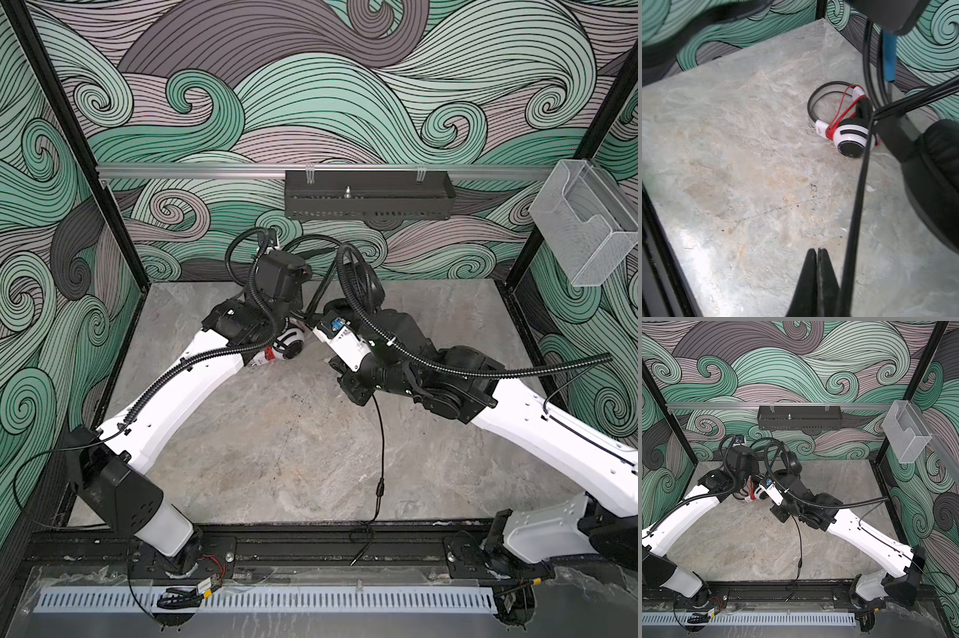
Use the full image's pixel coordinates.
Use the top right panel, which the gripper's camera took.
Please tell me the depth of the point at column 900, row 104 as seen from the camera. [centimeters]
14.4
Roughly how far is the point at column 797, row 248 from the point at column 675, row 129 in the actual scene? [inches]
15.5
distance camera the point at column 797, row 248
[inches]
14.6
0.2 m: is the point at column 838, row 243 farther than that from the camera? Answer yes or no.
Yes.
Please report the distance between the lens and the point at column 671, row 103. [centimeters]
49.2
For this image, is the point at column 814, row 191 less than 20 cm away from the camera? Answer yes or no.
No.
